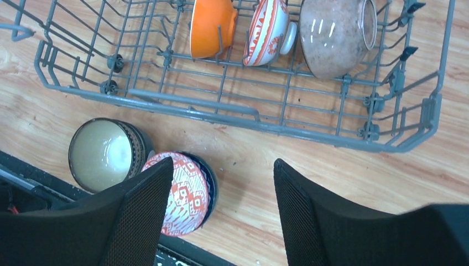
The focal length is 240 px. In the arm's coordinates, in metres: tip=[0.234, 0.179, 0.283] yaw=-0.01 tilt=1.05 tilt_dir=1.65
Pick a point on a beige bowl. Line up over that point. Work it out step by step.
Beige bowl: at (337, 21)
Going straight down, the gripper lands at: (253, 170)
Offset right in the picture ~ 0.112 m
Offset up in the picture ~ 0.172 m
Picture right, in the arm's axes = (cos(yaw), sin(yaw)) = (cos(-0.01), sin(-0.01)) = (1.000, -0.010)
Picture up, in the arm's axes = (-sin(yaw), cos(yaw)) = (0.010, 1.000)
Move = offset right * picture right + offset up * picture up = 0.112 * (1.000, -0.010) + 0.172 * (0.010, 1.000) = (0.114, 0.171) m
New position = tip + move = (0.234, 0.179) + (0.114, 0.171) = (0.348, 0.350) m
Distance to move = sqrt(0.114**2 + 0.171**2) = 0.206 m
Lined up to begin with (within 0.02 m)? 0.206 >= 0.02, so no
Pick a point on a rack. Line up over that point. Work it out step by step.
Rack: at (113, 58)
Going straight down, the gripper lands at: (253, 170)
Offset right in the picture ~ -0.252 m
Offset up in the picture ~ 0.201 m
Picture right, in the arm's axes = (cos(yaw), sin(yaw)) = (cos(-0.01), sin(-0.01)) = (1.000, -0.010)
Picture up, in the arm's axes = (-sin(yaw), cos(yaw)) = (0.010, 1.000)
Move = offset right * picture right + offset up * picture up = -0.252 * (1.000, -0.010) + 0.201 * (0.010, 1.000) = (-0.250, 0.204) m
New position = tip + move = (0.234, 0.179) + (-0.250, 0.204) = (-0.016, 0.383) m
Distance to move = sqrt((-0.250)**2 + 0.204**2) = 0.323 m
Lined up to begin with (within 0.02 m)? 0.323 >= 0.02, so no
